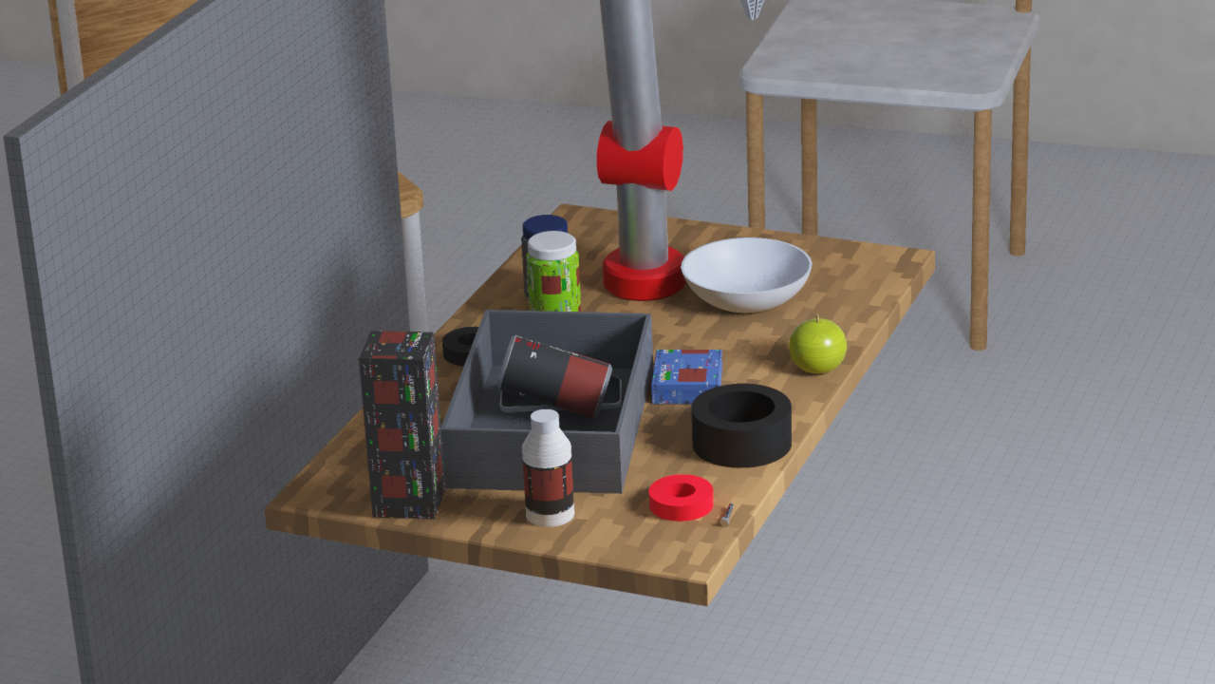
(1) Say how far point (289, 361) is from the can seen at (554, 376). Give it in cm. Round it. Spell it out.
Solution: fifty-eight centimetres
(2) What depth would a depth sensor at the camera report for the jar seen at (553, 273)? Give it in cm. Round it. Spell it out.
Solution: three hundred fifty-eight centimetres
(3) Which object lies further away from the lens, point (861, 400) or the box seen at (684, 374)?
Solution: point (861, 400)
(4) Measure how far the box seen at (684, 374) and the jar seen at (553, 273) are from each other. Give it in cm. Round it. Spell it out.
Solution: twenty-four centimetres
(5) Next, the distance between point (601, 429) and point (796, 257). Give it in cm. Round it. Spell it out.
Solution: forty-five centimetres
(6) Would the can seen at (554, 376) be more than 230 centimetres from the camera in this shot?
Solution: yes
